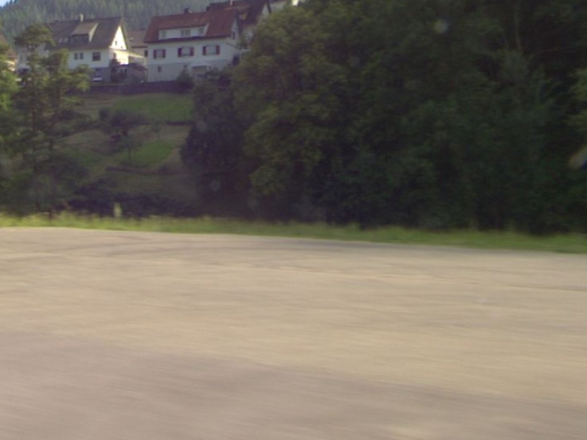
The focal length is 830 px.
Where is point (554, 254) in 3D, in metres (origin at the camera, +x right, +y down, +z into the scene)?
(6.81, 0.82, 24.37)

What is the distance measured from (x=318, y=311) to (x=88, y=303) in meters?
3.26

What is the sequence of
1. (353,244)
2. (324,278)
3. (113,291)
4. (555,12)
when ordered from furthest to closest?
(555,12) → (353,244) → (324,278) → (113,291)

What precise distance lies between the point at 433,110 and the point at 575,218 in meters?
12.1

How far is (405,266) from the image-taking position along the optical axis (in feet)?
68.5

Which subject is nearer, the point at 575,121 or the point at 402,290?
the point at 402,290

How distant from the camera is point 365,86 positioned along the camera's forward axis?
72207 millimetres

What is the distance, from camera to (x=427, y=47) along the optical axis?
65.5m

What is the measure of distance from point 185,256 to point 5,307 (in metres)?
11.6

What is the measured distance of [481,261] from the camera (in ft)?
71.9

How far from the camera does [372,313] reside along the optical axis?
12.4 meters

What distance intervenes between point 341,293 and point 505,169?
52167 millimetres

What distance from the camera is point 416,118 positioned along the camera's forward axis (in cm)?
6504

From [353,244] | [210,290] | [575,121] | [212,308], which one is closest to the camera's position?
[212,308]

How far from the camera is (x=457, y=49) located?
65318mm

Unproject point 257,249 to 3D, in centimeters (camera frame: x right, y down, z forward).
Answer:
(-106, 79, 2394)

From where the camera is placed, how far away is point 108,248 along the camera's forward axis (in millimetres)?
23865

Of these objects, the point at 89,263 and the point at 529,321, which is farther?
the point at 89,263

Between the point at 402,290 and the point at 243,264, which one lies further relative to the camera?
the point at 243,264

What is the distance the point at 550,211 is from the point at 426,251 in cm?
4359

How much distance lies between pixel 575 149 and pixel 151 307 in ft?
216

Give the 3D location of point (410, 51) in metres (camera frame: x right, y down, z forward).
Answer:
(8.70, -12.44, 65.95)

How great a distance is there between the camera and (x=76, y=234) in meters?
27.8
